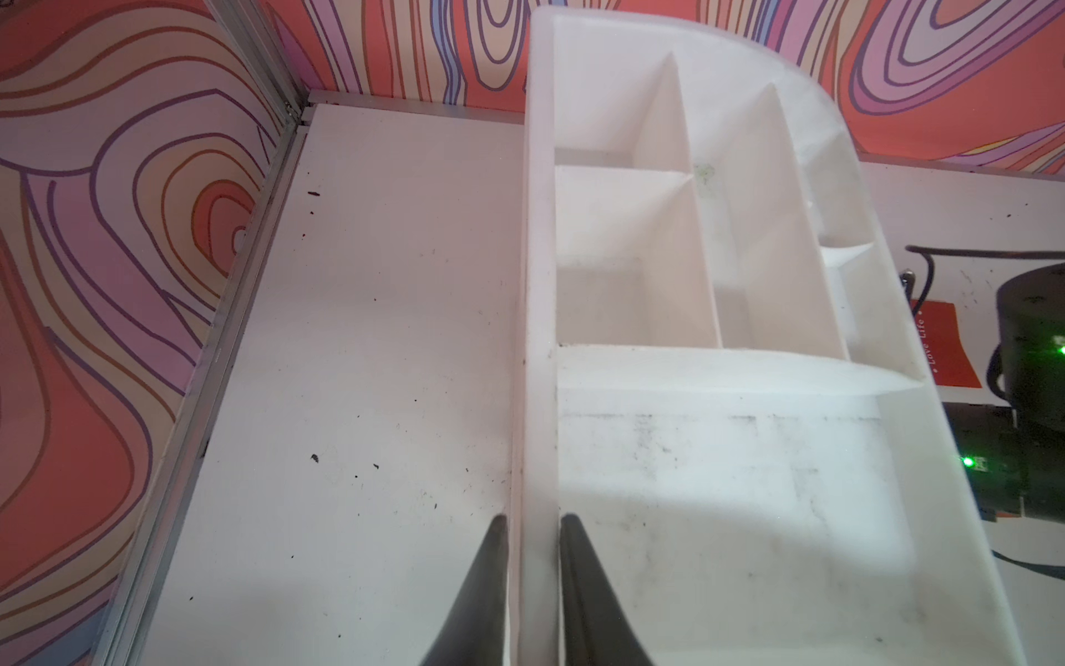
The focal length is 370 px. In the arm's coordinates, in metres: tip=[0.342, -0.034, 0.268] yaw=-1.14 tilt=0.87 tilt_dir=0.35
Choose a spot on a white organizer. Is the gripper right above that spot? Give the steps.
White organizer: at (730, 422)
Where the gripper would land: (535, 537)
Offset right in the image ~ 0.088 m
Offset up in the image ~ 0.036 m
Image right, in the arm's axes = (cos(yaw), sin(yaw)) = (cos(-1.14), sin(-1.14)) = (0.418, -0.909)
Image up, in the arm's axes = (-sin(yaw), cos(yaw)) = (0.909, 0.418)
Move = offset right * image right + offset up * image up = 0.088 * (0.418, -0.909) + 0.036 * (0.909, 0.418) = (0.070, -0.065) m
Goal = tip + move = (0.342, -0.034) + (0.070, -0.065) = (0.412, -0.099) m
Length of the move = sqrt(0.070**2 + (-0.065)**2) = 0.096 m
Lined up (within 0.02 m)? 0.096 >= 0.02, so no
